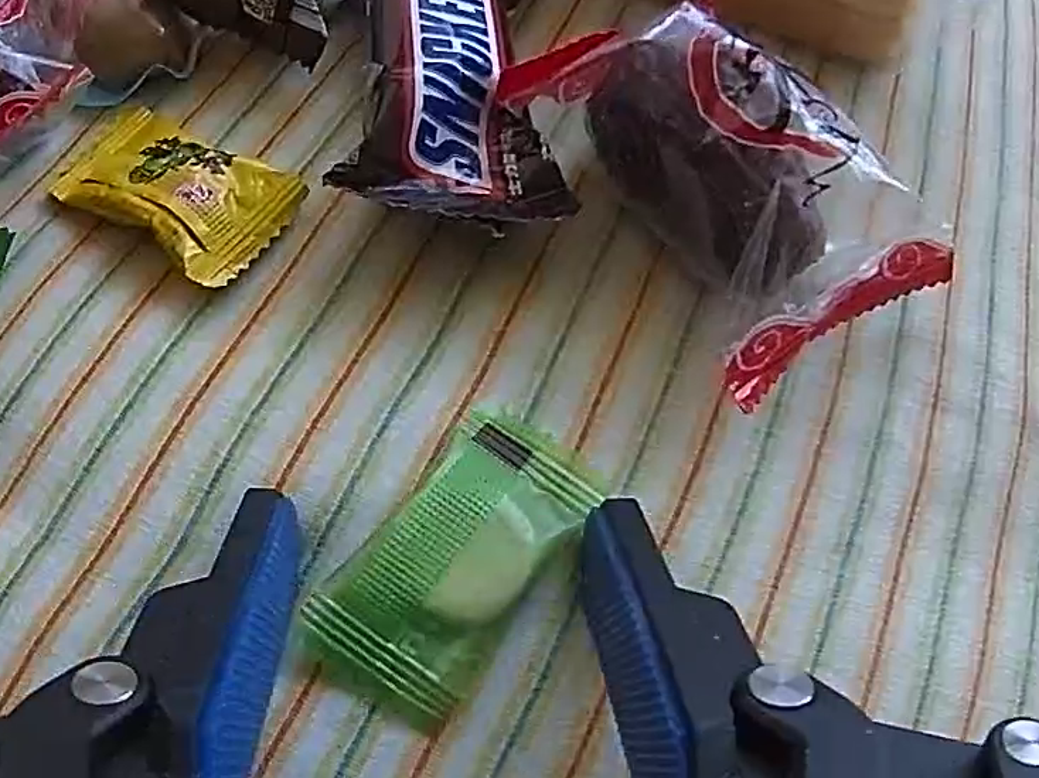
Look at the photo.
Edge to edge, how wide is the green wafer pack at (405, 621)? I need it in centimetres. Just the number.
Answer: 2.1
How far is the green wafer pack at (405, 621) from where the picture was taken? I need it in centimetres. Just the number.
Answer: 11.4
